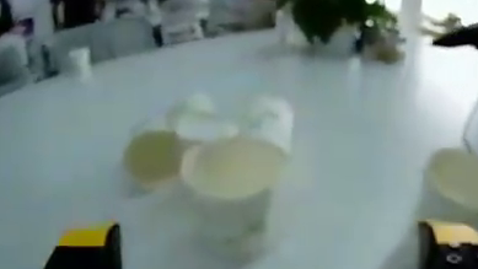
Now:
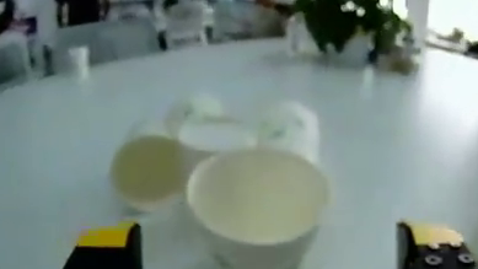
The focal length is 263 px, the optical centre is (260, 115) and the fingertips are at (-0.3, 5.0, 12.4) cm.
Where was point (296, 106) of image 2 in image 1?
[274, 100]
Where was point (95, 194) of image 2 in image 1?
[103, 185]
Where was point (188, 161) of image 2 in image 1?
[182, 150]
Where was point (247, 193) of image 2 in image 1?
[225, 172]
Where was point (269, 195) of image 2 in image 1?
[241, 174]
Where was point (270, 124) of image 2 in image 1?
[249, 117]
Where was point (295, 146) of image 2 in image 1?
[269, 135]
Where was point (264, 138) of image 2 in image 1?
[245, 128]
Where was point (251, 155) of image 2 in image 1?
[231, 143]
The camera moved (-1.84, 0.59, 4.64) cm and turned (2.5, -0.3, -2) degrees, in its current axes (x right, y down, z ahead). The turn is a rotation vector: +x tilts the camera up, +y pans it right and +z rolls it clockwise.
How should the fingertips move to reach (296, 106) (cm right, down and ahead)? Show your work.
In image 1: (274, 100)
Lens distortion: small
With the camera's turn undone = (274, 100) rotated by (-2.5, 0.3, 2) degrees = (276, 112)
Shift in x = 276 − 296 = -20 px
Pixels from centre = 276 − 260 = 16 px
Depth = (focal length × move right − pixels from centre × move ahead) / shift = (263 × (-1.84) − 16 × 4.64) / (-20) = (-483.92 − 74.24) / (-20) = -558.16 / (-20) = 27.9 cm
Right of the camera = (x − centre x) × depth / focal length = (296 − 260) × 27.9 / 263 = 3.8 cm
Down from the camera = (y − centre y) × depth / focal length = (106 − 115) × 27.9 / 263 = -1.0 cm
From the fingertips = (right, down, depth) − fingertips = (3.8, -1.0, 27.9) − (-0.3, 5.0, 12.4) = (4.1, -6.0, 15.5) cm
If I closed now, would that point be between the fingertips? no
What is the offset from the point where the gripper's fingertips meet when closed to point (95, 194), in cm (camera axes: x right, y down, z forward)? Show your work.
In image 1: (103, 185)
Lens distortion: too large to triangulate
Estimated depth ≈ 22.7 cm
Right of the camera ≈ -17.5 cm
Down from the camera ≈ 8.4 cm
From the fingertips = (right, down, depth) − fingertips = (-17.5, 8.4, 22.7) − (-0.3, 5.0, 12.4) = (-17.2, 3.4, 10.3) cm
If I closed now, would that point be between the fingertips? no
